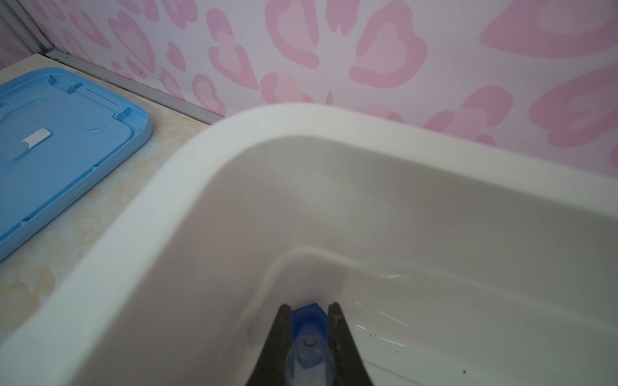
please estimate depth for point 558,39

Close to 0.136 metres.

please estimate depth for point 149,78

Close to 0.359 metres.

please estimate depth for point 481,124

Close to 0.189 metres.

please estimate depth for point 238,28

Close to 0.226 metres.

